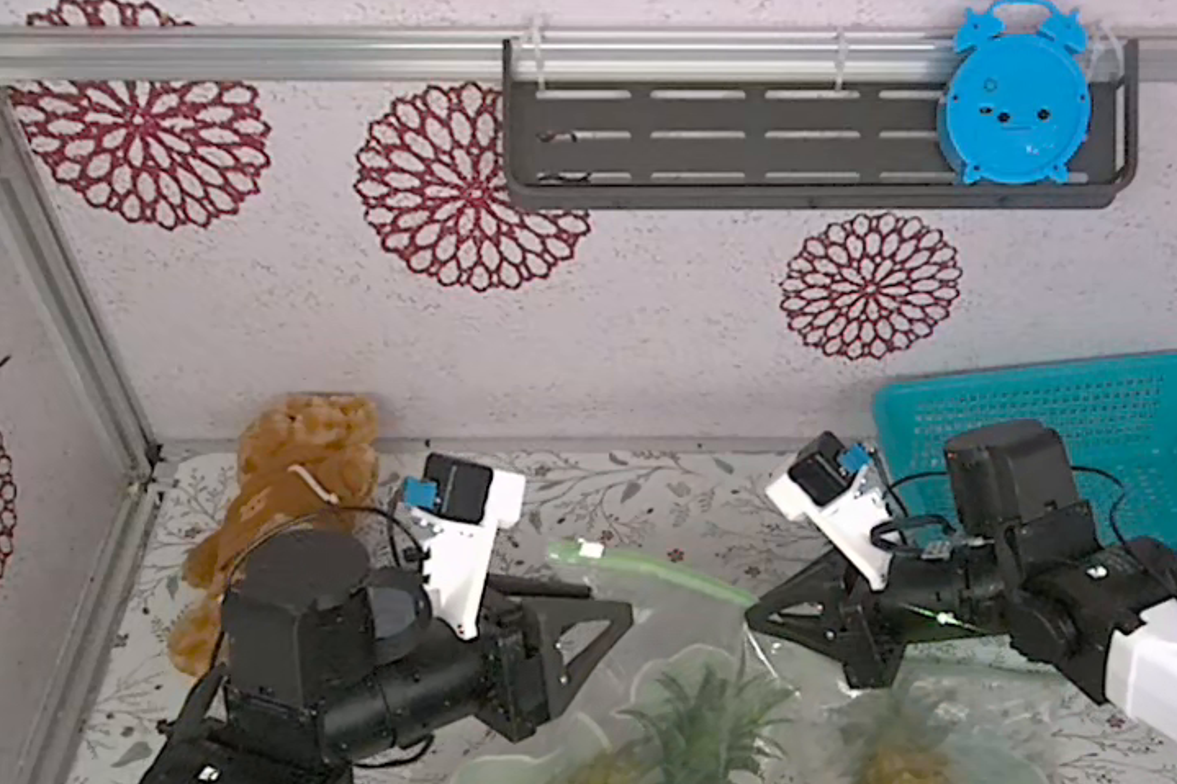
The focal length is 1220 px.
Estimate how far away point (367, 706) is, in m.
0.609
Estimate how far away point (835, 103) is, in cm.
96.4
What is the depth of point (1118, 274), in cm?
113.4
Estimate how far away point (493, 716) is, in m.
0.654
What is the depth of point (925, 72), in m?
0.975
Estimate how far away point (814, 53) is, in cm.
93.6
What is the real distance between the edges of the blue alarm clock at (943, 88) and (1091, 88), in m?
0.108
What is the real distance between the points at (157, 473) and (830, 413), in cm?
69.9
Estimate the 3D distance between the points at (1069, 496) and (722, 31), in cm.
50.0
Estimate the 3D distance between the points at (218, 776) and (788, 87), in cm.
70.7
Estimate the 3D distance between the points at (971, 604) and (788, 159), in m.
0.454
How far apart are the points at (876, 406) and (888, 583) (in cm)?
44.0
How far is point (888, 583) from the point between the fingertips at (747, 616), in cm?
11.0
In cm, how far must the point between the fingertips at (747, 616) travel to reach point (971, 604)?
15.3
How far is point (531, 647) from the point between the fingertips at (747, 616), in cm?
20.3
